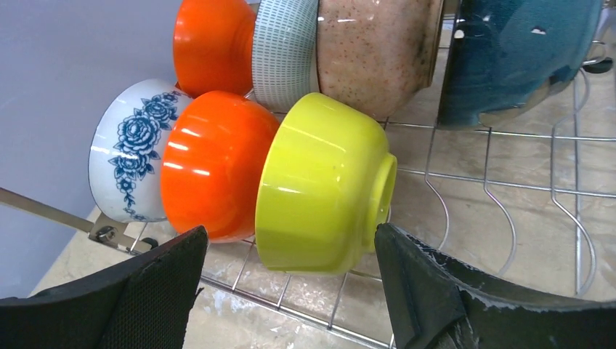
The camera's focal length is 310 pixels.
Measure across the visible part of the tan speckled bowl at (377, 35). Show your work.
Actual span ≈ 7.5 cm
Edges: (317, 60), (435, 60)
Span in pixels = 435 − 317 = 118 px
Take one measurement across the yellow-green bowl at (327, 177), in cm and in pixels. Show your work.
Actual span ≈ 9.3 cm
Edges: (307, 272), (345, 105)
Span in pixels = √((345 − 307)² + (272 − 105)²) = 171 px
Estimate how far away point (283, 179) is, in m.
0.15
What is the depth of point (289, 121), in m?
0.15
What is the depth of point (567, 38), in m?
0.15
